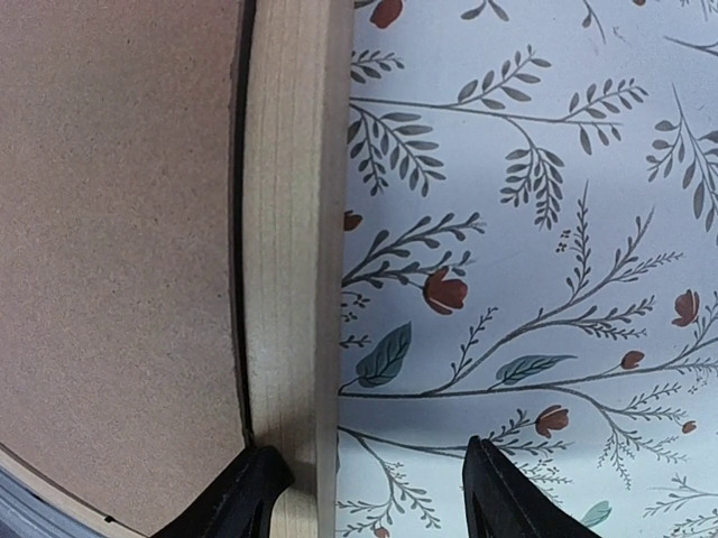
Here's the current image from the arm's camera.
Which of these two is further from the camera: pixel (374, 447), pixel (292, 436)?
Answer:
Pixel (374, 447).
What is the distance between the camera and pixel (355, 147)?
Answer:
About 9.8cm.
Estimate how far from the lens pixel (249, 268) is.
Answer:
About 8.6cm.
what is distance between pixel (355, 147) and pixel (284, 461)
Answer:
About 8.8cm.
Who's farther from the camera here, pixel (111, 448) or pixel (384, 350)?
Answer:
Pixel (111, 448).
